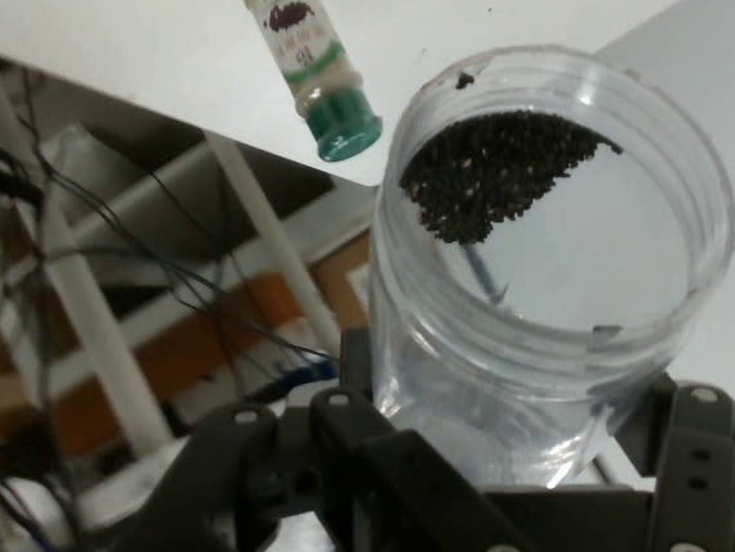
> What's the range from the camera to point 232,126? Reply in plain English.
The picture puts point 232,126 at a depth of 551 millimetres.
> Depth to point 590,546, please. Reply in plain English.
In this image, the depth of point 590,546 is roughly 106 millimetres.
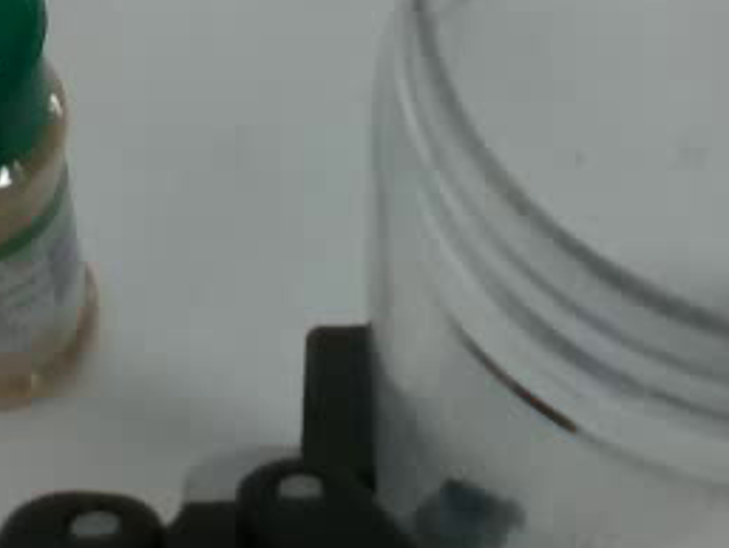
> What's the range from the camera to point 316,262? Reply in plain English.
The picture puts point 316,262 at a depth of 352 millimetres.
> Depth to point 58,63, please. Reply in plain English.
In this image, the depth of point 58,63 is roughly 374 millimetres.
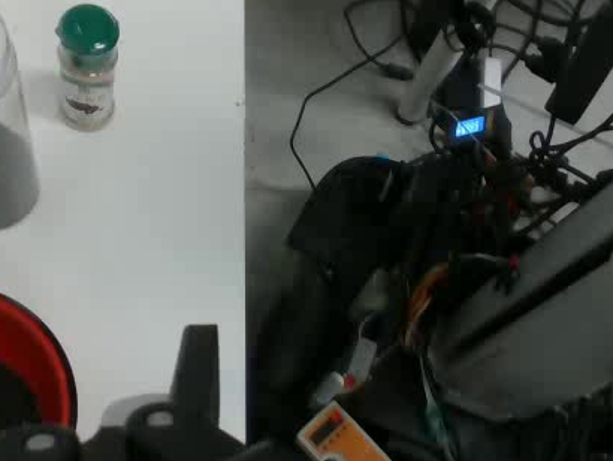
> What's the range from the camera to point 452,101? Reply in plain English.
The picture puts point 452,101 at a depth of 1289 millimetres.
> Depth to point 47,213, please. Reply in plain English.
In this image, the depth of point 47,213 is roughly 612 millimetres.
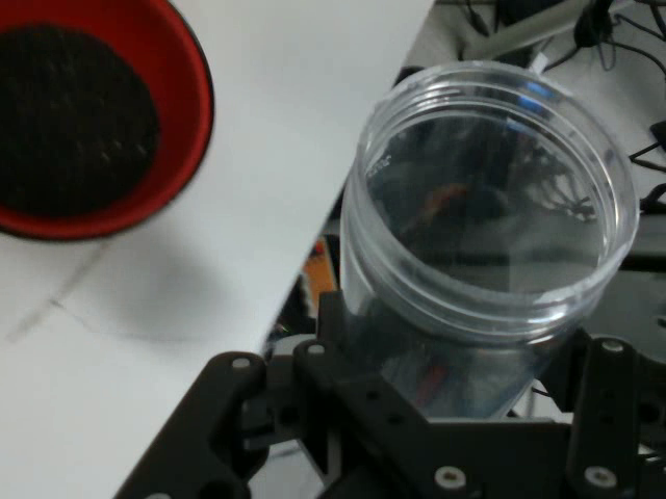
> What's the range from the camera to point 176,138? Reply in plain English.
The picture puts point 176,138 at a depth of 373 millimetres.
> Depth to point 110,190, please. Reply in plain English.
In this image, the depth of point 110,190 is roughly 366 millimetres.
